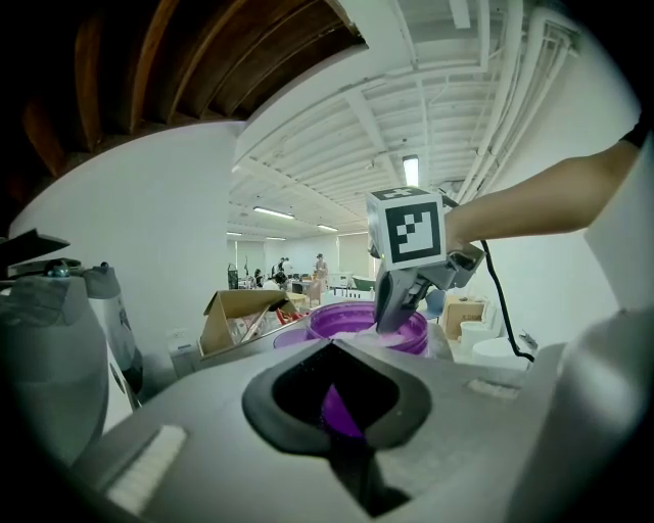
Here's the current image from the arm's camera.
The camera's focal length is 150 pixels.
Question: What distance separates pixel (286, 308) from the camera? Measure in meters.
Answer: 1.084 meters.

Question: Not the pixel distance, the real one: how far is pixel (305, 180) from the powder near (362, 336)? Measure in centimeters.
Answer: 293.5 centimeters.

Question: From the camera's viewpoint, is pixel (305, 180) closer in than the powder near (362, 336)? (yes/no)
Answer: No.

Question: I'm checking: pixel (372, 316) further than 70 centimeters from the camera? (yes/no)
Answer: No.

